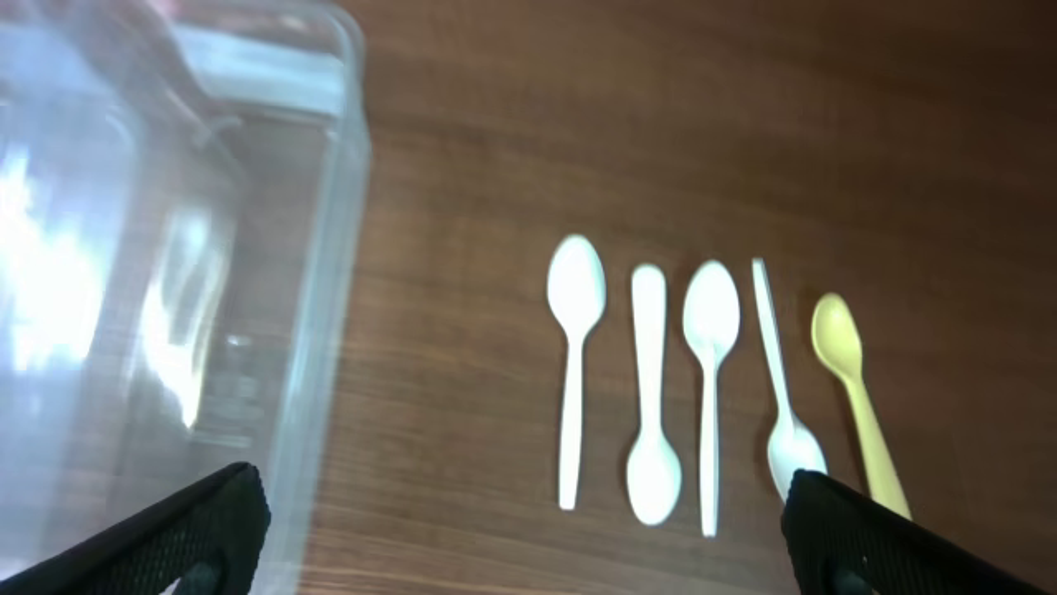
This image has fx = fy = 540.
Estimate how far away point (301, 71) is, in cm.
29.5
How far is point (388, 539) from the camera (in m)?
0.30
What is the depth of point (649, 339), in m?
0.34
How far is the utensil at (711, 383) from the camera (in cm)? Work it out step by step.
Actual size ≈ 16.9 cm
Opposite edges: (711, 261), (711, 536)
Apparent size = 536 − 261 = 275 px
Depth = focal length × actual size ÷ apparent size = 540 × 16.9 ÷ 275 = 33.2 cm
